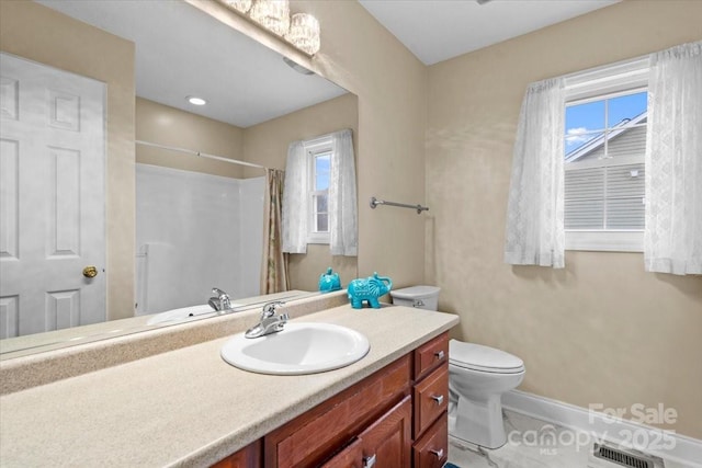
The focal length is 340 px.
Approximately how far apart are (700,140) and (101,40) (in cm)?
250

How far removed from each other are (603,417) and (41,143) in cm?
281

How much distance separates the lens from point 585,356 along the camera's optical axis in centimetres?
203

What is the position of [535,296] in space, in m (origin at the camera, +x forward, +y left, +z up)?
(2.19, -1.18, -0.40)

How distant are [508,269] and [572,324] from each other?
0.48 m

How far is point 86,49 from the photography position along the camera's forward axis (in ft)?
3.07

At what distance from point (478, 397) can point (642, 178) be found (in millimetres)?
1507

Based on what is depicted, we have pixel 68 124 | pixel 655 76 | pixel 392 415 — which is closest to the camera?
pixel 68 124

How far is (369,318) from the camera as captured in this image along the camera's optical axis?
5.04 feet

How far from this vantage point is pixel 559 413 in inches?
82.4

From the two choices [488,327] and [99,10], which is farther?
[488,327]

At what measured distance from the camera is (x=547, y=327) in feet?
7.04

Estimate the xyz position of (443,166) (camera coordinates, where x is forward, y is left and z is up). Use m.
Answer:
(2.56, -0.70, 0.51)

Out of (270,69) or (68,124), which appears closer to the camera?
(68,124)

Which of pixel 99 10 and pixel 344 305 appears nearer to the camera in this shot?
pixel 99 10

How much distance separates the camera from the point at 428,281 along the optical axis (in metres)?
2.64

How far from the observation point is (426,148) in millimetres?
2658

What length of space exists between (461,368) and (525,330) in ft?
2.16

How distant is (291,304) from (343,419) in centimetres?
69

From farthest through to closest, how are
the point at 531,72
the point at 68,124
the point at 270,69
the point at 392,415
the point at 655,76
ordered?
the point at 531,72, the point at 655,76, the point at 270,69, the point at 392,415, the point at 68,124

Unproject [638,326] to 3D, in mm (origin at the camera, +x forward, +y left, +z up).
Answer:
(1870, -1577, -505)

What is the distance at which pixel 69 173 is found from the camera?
90 centimetres

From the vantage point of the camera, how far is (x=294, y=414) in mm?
750
